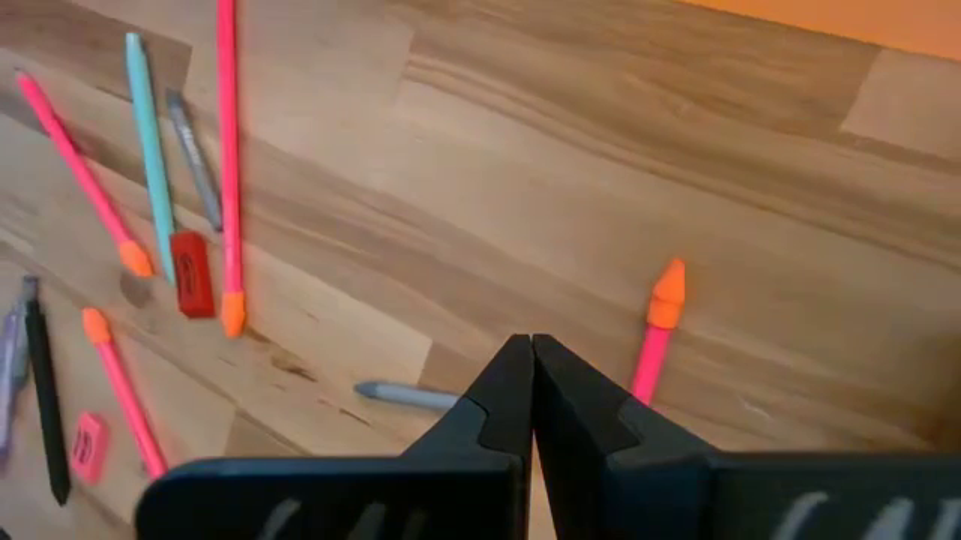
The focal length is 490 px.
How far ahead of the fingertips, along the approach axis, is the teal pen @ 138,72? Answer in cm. 20 cm
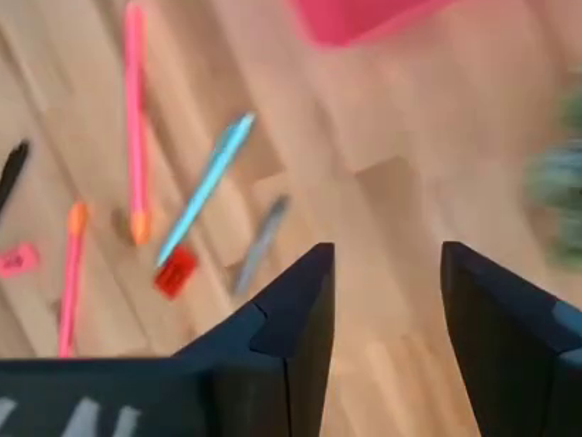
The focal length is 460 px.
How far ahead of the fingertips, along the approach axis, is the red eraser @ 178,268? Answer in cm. 21 cm
